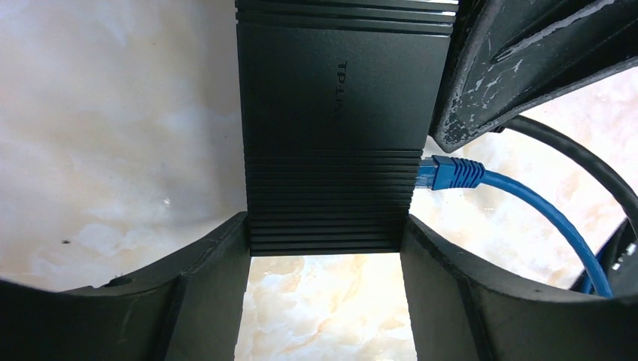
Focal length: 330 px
Operator: I'd like the distance from the camera to the switch at x=330, y=113.
Robot: 11.1 centimetres.
Operator: I'd like the distance from the camera to the spot at pixel x=309, y=297.
Robot: 18.6 centimetres.
Operator: I'd like the distance from the camera to the spot at pixel x=20, y=121.
Robot: 11.7 centimetres.
Operator: I'd like the distance from the camera to the spot at pixel x=3, y=148.
Robot: 11.8 centimetres.
